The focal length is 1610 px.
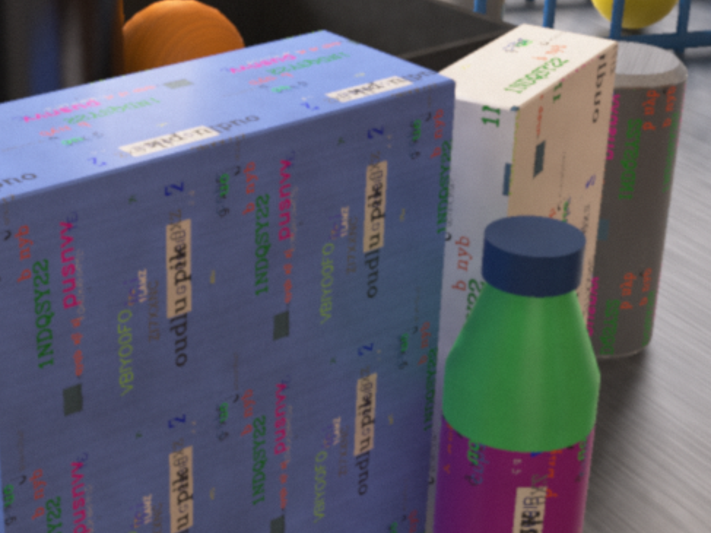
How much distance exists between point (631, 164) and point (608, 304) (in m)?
0.066

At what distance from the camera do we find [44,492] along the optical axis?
1.389 feet

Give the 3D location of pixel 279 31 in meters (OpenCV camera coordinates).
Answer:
(-0.043, -0.132, 0.906)

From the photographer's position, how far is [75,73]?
2.217 ft

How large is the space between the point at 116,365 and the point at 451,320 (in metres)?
0.161

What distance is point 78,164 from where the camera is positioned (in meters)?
0.404

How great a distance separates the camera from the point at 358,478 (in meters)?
0.509

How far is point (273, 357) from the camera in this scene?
464mm

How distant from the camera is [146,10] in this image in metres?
0.731

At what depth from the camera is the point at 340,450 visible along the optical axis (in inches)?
19.63

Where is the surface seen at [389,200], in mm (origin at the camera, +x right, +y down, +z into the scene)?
(10, -19, 473)

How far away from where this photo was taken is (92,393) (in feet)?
1.386

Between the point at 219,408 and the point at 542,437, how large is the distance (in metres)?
0.098

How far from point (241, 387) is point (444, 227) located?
0.084 meters

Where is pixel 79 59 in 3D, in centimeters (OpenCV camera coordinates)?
(-11.7, -8.8, 67.6)

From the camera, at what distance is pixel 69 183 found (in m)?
0.394
